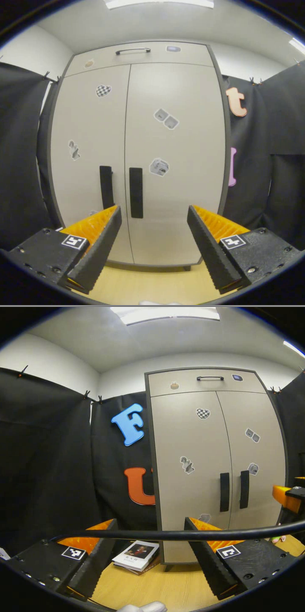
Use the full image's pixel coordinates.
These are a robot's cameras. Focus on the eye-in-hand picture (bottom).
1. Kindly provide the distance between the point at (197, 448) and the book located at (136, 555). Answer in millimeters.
678
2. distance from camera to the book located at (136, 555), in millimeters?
553
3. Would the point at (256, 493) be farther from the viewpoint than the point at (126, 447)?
no
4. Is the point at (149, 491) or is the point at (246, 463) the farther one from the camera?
point at (149, 491)
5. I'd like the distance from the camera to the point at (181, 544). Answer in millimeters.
417
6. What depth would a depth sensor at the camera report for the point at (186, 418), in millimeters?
420
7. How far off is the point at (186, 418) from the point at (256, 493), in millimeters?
395
